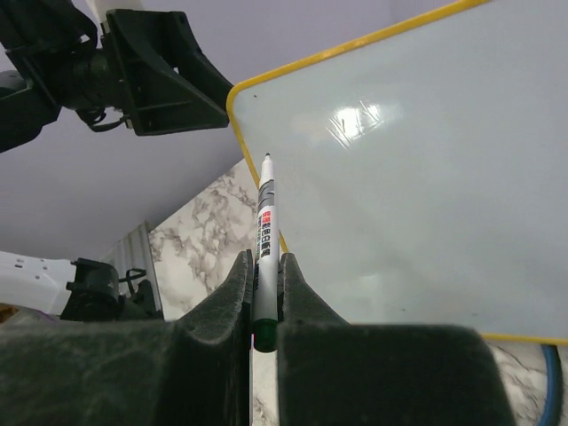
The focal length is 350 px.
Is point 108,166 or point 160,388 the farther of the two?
point 108,166

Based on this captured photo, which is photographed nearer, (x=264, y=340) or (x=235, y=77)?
(x=264, y=340)

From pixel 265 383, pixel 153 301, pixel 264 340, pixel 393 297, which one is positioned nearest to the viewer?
pixel 264 340

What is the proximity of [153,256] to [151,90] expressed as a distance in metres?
0.472

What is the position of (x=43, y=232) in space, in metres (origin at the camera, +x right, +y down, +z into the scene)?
(-0.506, 0.034, 0.716)

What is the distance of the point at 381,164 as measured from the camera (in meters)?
0.284

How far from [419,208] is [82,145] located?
0.641 metres

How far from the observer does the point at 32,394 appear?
0.111ft

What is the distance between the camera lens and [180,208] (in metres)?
0.820

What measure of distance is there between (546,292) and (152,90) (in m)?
0.367

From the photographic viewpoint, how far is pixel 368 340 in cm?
3.6

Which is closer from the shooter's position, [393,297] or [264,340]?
[264,340]

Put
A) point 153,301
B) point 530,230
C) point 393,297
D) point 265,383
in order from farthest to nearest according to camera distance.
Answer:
point 153,301
point 265,383
point 393,297
point 530,230

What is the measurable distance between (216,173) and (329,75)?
57.9cm

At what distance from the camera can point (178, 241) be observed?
691 mm

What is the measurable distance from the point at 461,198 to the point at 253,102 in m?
0.189

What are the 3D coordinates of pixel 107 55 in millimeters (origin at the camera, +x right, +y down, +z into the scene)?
(-152, -136, 293)

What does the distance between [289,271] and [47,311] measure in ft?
1.590

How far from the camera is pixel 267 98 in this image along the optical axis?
0.297 metres

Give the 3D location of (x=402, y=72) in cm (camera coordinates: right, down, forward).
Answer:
(8.1, -10.1, 24.3)

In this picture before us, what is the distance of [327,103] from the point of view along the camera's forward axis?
0.908ft

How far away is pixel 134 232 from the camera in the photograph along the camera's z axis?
799 millimetres

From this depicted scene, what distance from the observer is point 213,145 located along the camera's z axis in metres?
0.771
